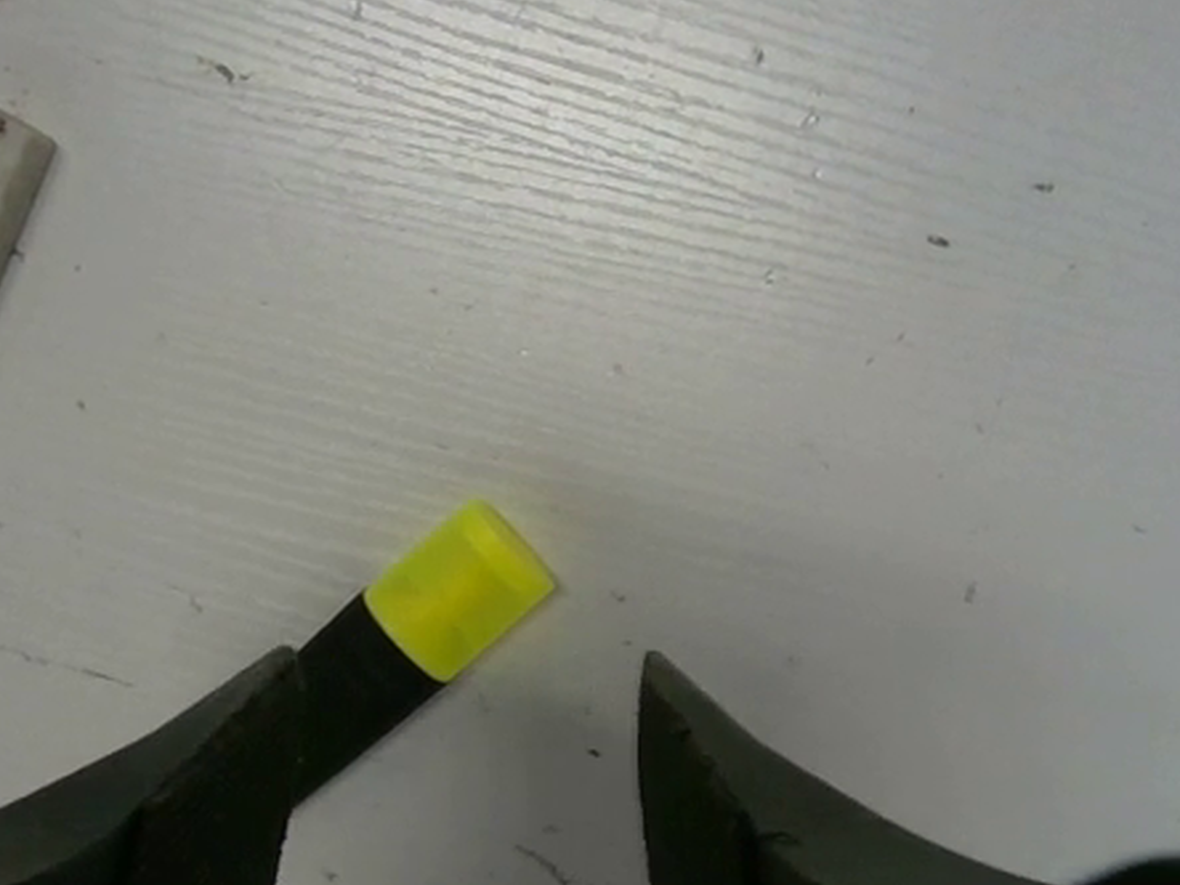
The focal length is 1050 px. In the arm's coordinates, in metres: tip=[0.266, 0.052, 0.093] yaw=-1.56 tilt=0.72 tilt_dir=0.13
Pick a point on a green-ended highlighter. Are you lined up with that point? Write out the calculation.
Green-ended highlighter: pixel (471, 580)
Going straight down, the gripper lands at: (517, 578)
Gap right in the image ≈ -0.010 m
Gap up in the image ≈ -0.001 m
Image right, in the arm's axes = (cos(yaw), sin(yaw)) = (cos(-1.56), sin(-1.56)) = (0.011, -1.000)
Image up, in the arm's axes = (-sin(yaw), cos(yaw)) = (1.000, 0.011)
Move = gap right × image right + gap up × image up = -0.010 × (0.011, -1.000) + (-0.001) × (1.000, 0.011) = (-0.001, 0.010) m
Target = tip + move = (0.266, 0.052) + (-0.001, 0.010) = (0.265, 0.062) m
Length of the move = √((-0.001)² + 0.010²) = 0.010 m
Lined up (within 0.02 m)? 0.010 < 0.02, so yes
